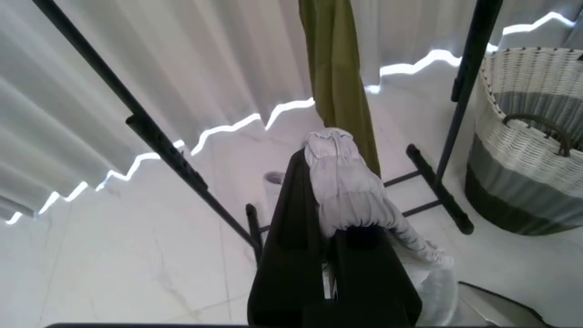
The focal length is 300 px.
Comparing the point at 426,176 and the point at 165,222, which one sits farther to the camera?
the point at 165,222

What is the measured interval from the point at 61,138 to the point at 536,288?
6.088 ft

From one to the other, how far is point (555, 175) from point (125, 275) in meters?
1.45

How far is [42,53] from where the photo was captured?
3.430 feet

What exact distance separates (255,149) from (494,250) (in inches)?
40.01

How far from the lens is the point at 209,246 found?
119.3 centimetres

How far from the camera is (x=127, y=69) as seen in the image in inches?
45.63

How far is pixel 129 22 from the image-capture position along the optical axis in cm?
105.3

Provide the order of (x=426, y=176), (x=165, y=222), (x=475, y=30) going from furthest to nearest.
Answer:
1. (x=165, y=222)
2. (x=426, y=176)
3. (x=475, y=30)

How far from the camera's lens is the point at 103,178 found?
5.041 feet

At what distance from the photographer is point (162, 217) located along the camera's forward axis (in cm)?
133.1

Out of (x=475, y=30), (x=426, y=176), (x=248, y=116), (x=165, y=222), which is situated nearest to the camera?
(x=475, y=30)

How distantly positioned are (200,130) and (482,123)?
1.22 meters

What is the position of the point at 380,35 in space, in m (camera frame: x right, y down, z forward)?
(0.403, -0.578, 1.324)

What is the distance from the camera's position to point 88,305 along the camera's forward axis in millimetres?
1163

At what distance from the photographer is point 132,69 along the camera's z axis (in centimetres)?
116.8

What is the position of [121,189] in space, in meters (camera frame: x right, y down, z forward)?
(-0.848, 0.124, 1.491)

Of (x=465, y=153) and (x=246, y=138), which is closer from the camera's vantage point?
(x=465, y=153)

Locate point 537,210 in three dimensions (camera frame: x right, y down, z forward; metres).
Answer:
(0.675, 0.124, 0.804)

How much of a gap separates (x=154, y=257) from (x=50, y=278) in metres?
0.50

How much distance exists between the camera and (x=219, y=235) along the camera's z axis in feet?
3.97

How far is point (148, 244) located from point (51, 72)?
76.5 centimetres
